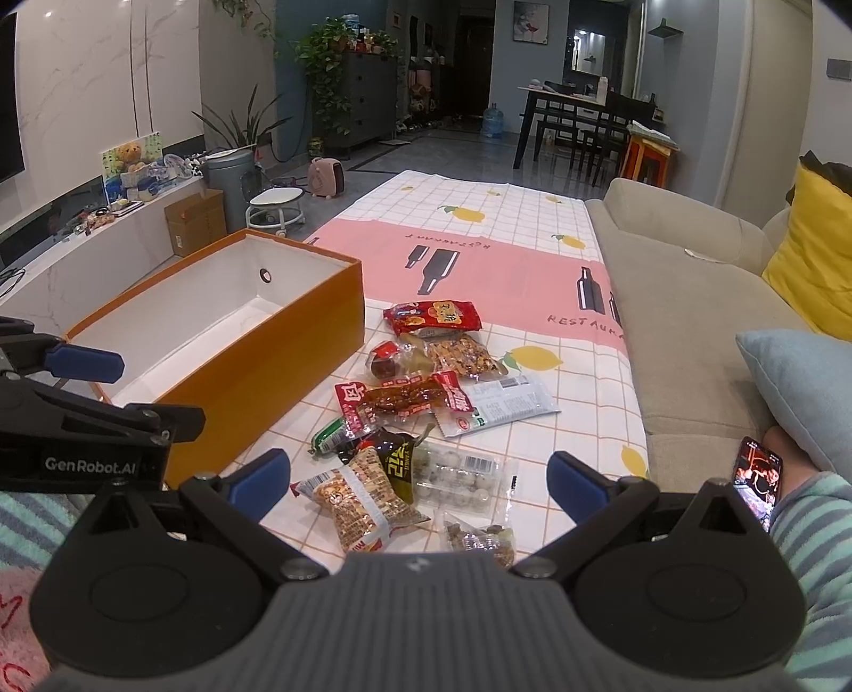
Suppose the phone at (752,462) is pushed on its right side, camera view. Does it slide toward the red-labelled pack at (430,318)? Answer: Yes.
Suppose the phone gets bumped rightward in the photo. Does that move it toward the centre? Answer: No.
